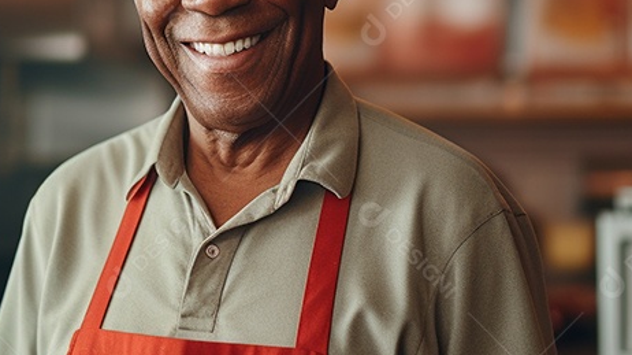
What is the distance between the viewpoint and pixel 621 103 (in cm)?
527

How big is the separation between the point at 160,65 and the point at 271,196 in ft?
0.73

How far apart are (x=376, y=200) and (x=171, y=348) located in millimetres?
300

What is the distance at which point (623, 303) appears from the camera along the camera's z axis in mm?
3173

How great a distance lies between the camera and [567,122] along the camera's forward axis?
208 inches

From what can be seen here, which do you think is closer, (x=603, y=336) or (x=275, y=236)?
(x=275, y=236)

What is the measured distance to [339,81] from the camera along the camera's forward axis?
1704mm

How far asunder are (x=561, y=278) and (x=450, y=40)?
104 centimetres

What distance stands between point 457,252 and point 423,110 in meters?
3.78

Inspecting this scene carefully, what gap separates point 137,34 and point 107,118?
0.91 meters

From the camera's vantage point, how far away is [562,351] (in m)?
3.60

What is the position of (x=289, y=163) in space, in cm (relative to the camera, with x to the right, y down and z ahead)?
(-3, -2, 164)

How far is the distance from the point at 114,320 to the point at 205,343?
136 millimetres

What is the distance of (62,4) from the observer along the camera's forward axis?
4.20 meters

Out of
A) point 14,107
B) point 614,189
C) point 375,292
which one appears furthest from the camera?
point 614,189

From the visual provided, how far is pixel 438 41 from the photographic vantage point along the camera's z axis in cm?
527

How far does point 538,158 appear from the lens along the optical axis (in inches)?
211

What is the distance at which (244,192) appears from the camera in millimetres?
1659

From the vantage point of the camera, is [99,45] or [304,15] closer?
[304,15]

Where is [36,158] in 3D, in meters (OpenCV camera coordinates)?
(-0.95, -0.06, 4.41)

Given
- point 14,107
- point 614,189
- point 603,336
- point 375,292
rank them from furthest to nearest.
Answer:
point 614,189 > point 14,107 > point 603,336 > point 375,292

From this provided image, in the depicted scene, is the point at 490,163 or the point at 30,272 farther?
the point at 490,163

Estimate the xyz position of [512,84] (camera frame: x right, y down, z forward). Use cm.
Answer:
(79, -38, 529)
